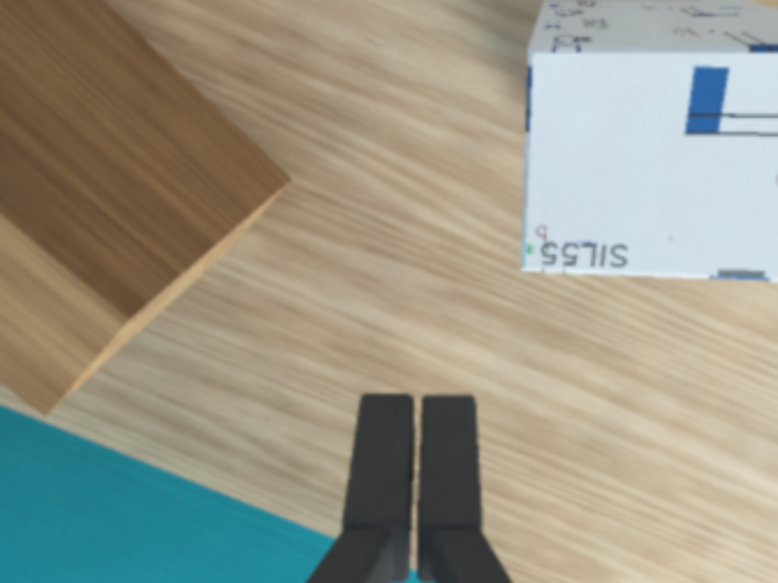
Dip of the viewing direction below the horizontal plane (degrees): 61
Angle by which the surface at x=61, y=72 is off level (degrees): 90
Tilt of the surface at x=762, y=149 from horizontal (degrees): 0
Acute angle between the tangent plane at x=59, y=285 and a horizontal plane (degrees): 0
